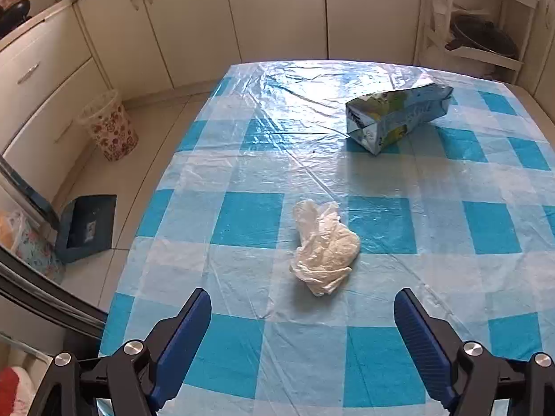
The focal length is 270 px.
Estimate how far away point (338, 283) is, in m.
0.19
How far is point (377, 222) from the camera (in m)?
0.22
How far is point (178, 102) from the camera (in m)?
1.16
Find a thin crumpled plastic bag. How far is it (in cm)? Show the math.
Position in the image: (325, 248)
Edge pixels: (298, 246), (359, 250)
Apparent span = sqrt((359 - 298)^2 + (250 - 246)^2) = 61 px
Real span ≈ 4.4 cm
Distance from the camera = focal length * real span / apparent span = 270 * 4.4 / 61 = 19.5 cm
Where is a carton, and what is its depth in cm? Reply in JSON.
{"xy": [398, 115], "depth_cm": 24.6}
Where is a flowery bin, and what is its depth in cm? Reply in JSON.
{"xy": [109, 126], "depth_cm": 84.5}
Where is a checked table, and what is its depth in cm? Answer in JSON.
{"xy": [525, 179], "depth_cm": 23.2}
